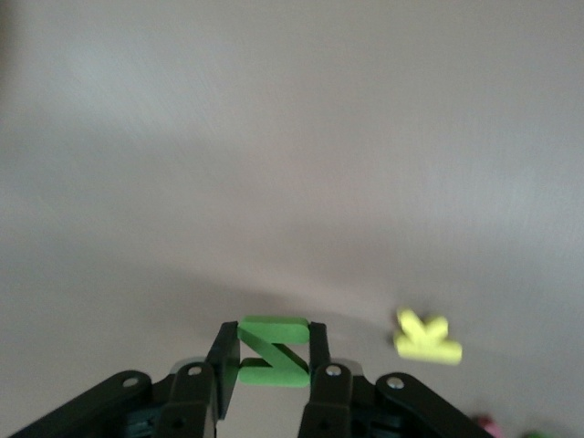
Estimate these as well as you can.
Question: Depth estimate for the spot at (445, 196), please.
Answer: Approximately 177 millimetres.

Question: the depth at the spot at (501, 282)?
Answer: Approximately 181 millimetres.

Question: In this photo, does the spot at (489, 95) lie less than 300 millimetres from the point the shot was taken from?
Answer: Yes.

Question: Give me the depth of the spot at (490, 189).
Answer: Approximately 175 millimetres.

